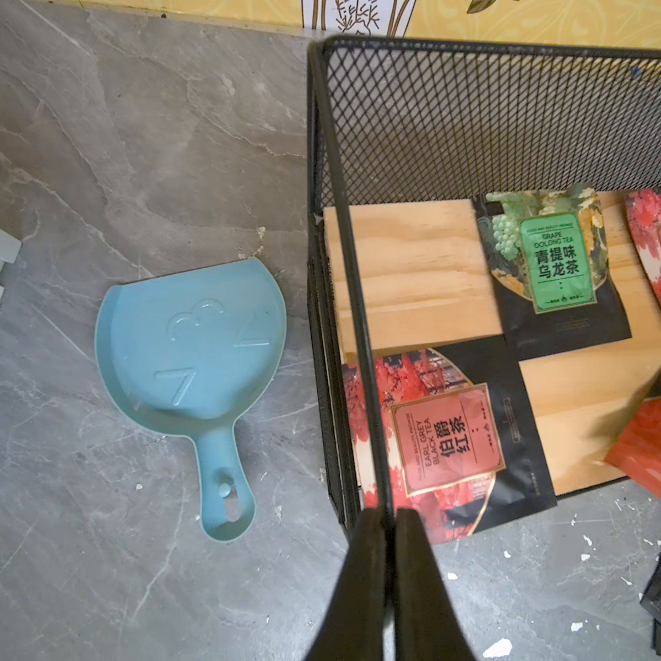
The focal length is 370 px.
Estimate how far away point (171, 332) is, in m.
0.310
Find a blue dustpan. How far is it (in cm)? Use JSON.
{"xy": [190, 331], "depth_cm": 31.4}
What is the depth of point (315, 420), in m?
0.319
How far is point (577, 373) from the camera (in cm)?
18.3
